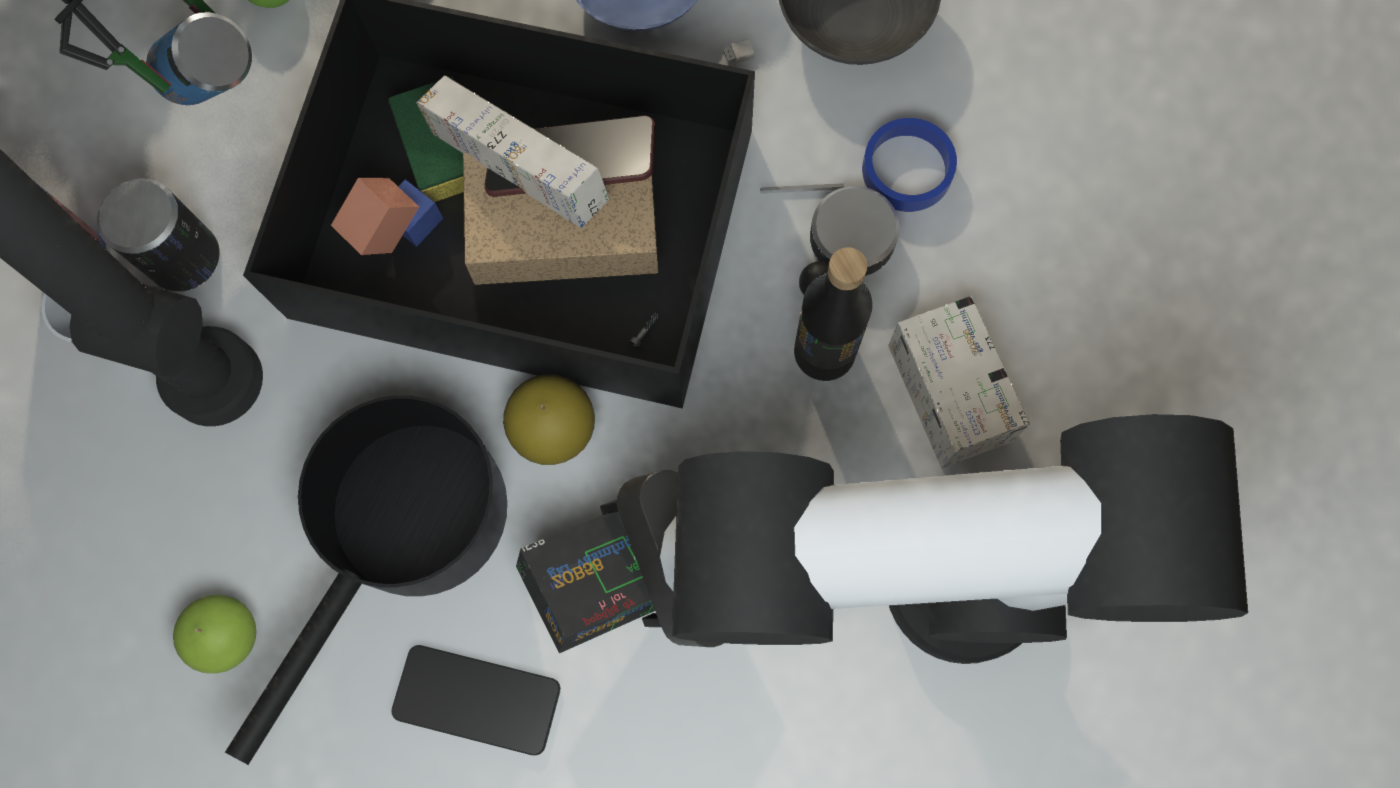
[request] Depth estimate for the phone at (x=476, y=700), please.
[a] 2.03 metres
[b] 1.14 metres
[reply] [b] 1.14 metres
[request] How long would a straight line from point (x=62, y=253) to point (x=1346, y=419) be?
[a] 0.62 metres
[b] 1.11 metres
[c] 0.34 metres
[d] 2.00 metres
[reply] [b] 1.11 metres
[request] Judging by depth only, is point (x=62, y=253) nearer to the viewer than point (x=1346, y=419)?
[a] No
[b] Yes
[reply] [b] Yes
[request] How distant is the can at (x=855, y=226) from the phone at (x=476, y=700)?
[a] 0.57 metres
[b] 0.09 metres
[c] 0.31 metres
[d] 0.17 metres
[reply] [a] 0.57 metres
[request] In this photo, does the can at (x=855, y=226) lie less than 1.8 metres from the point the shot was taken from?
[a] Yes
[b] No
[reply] [a] Yes
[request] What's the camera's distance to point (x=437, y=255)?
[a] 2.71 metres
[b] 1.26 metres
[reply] [b] 1.26 metres
